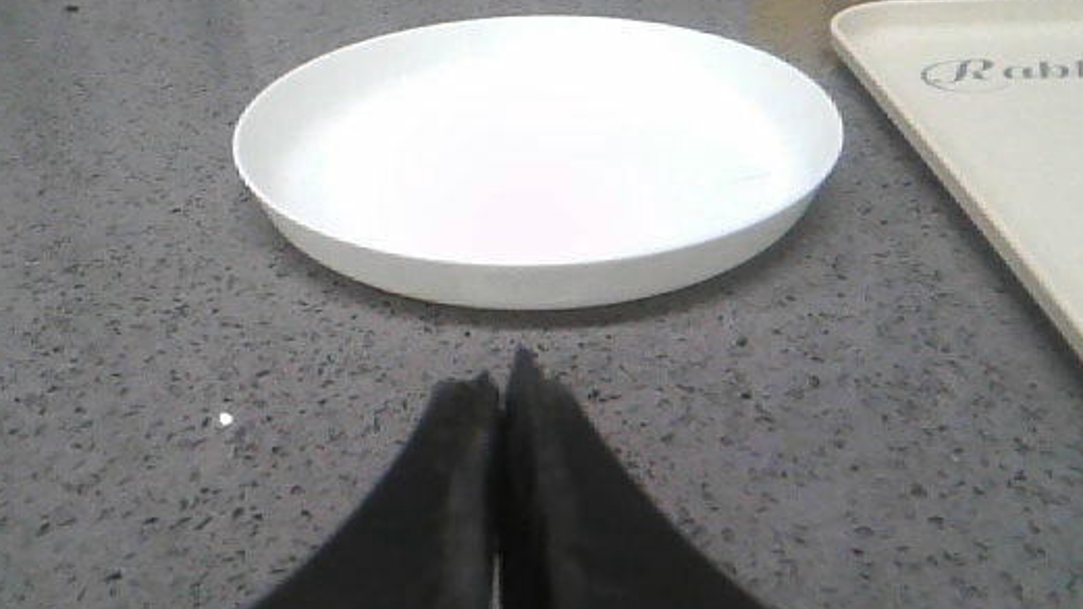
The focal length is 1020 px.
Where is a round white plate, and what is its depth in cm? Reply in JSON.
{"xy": [537, 154], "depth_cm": 34.1}
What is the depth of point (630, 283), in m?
0.250
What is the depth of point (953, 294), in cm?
25.9
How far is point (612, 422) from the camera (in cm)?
22.0
